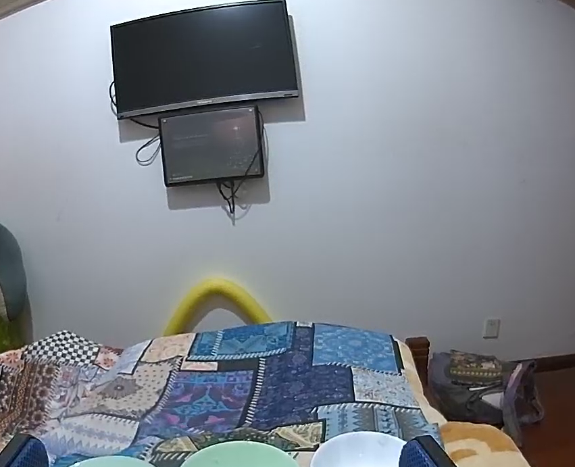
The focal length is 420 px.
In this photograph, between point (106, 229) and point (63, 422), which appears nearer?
point (63, 422)

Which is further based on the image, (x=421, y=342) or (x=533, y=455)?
(x=533, y=455)

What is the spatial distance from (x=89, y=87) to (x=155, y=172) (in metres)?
0.510

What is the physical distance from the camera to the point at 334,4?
1610 mm

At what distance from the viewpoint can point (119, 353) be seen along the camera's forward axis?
43.26 inches

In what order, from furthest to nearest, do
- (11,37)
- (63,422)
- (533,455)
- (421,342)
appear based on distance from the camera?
(11,37) → (533,455) → (421,342) → (63,422)

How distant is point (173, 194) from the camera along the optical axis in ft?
5.530

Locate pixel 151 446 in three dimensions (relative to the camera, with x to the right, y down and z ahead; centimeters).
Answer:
(-19.8, 31.2, 53.6)

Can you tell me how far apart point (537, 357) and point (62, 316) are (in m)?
2.393

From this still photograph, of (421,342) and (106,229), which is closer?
(421,342)

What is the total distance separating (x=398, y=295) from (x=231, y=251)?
2.432 ft

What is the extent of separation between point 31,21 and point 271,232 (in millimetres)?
1565

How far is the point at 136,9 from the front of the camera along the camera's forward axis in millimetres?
1590

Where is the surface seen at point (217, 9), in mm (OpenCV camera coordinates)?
(-240, -941, 1534)

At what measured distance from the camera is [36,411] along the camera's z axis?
2.923ft

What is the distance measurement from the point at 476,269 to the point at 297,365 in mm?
1241

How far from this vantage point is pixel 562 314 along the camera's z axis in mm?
1811

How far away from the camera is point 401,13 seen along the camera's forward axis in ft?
5.317

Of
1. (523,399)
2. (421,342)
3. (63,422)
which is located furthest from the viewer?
(523,399)

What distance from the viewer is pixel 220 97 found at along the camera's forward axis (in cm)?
157.6

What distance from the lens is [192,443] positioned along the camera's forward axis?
0.564 metres

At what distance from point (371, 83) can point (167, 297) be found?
1261 millimetres

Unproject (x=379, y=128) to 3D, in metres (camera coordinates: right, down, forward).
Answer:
(0.385, -0.446, 1.678)
